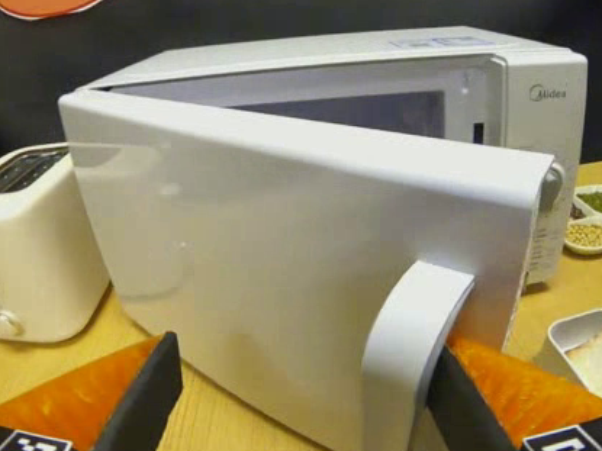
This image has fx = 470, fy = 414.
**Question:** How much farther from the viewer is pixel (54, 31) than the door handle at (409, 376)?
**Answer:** about 44.6 cm

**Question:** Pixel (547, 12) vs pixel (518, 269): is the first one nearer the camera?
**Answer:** nope

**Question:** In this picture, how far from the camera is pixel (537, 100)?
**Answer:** about 29.0 cm

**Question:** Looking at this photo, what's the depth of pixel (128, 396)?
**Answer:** about 11.0 cm

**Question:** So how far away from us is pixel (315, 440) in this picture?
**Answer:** about 26.1 cm

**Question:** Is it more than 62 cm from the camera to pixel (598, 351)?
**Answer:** nope

